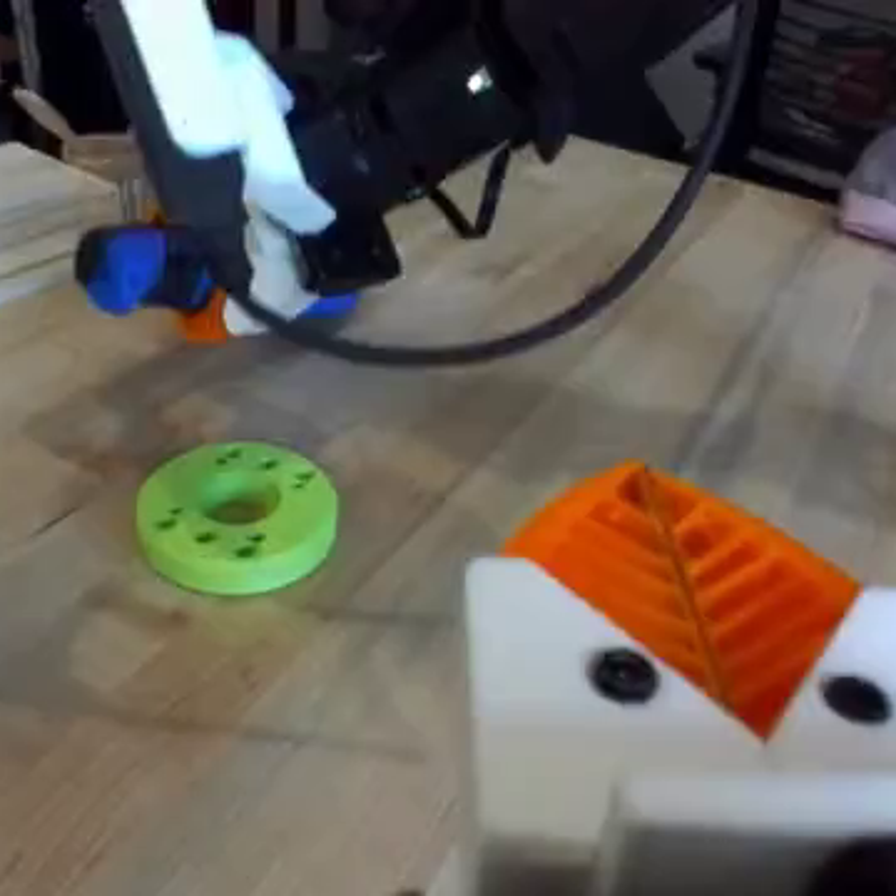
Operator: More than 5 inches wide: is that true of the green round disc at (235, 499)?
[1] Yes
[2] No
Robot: 2
